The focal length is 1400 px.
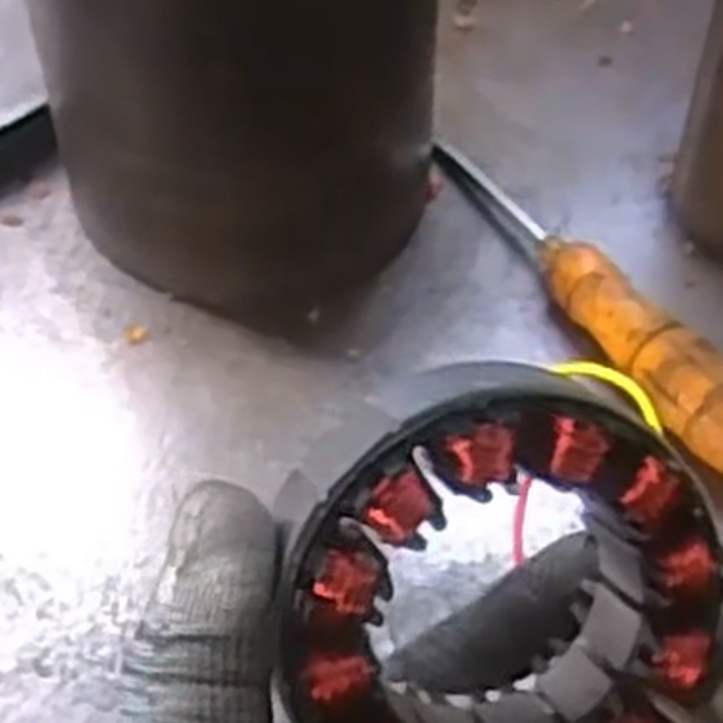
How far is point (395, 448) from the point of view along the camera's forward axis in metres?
0.24

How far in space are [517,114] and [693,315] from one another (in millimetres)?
113

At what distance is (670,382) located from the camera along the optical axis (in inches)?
17.64

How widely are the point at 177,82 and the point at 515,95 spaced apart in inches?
7.18

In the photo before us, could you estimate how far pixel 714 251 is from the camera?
0.51 metres

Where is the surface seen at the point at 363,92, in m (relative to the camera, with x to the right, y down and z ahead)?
(0.001, -0.083, 0.449)

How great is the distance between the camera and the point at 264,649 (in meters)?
0.24

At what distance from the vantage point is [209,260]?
47.8 cm

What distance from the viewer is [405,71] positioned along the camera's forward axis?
1.540ft

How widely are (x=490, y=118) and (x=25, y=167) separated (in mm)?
174

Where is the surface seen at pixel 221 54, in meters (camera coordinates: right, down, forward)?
(-0.039, -0.085, 0.409)

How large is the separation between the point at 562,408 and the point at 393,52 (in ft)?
0.77

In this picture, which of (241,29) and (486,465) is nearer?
(486,465)

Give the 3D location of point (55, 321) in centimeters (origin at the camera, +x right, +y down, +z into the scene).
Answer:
(-10.3, -1.3, 49.3)

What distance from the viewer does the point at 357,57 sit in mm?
439

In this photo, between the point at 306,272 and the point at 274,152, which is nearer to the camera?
the point at 274,152

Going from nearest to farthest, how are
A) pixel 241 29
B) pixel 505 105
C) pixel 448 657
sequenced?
1. pixel 448 657
2. pixel 241 29
3. pixel 505 105

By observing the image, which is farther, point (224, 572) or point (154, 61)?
point (154, 61)

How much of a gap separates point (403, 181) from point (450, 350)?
0.201ft

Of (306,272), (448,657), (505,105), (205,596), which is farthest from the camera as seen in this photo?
(505,105)

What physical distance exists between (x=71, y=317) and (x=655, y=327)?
0.20 meters

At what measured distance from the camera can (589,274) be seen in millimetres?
481

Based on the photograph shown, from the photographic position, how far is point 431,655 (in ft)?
1.00
